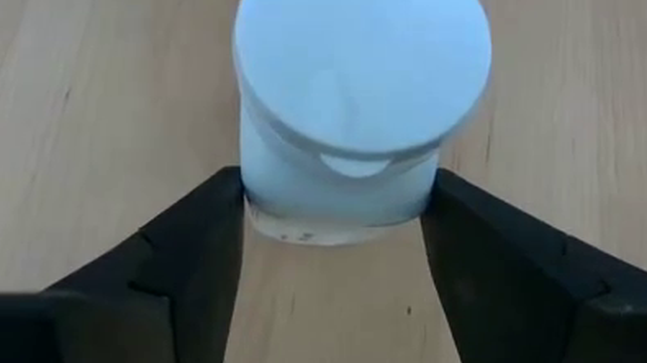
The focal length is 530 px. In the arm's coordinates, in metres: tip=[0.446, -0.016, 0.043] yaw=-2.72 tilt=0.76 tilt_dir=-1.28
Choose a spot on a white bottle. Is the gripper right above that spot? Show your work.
White bottle: at (364, 48)
Going straight down, the gripper lands at: (335, 200)
Offset right in the image ≈ -0.004 m
Offset up in the image ≈ 0.014 m
Image right, in the arm's axes = (cos(yaw), sin(yaw)) = (cos(-2.72), sin(-2.72)) = (-0.912, -0.409)
Image up, in the arm's axes = (-sin(yaw), cos(yaw)) = (0.409, -0.912)
Move = offset right × image right + offset up × image up = -0.004 × (-0.912, -0.409) + 0.014 × (0.409, -0.912) = (0.009, -0.011) m
Target = tip + move = (0.446, -0.016) + (0.009, -0.011) = (0.455, -0.027) m
Distance to move = √(0.009² + (-0.011)²) = 0.014 m
Lined up (within 0.02 m)? 0.014 < 0.02, so yes
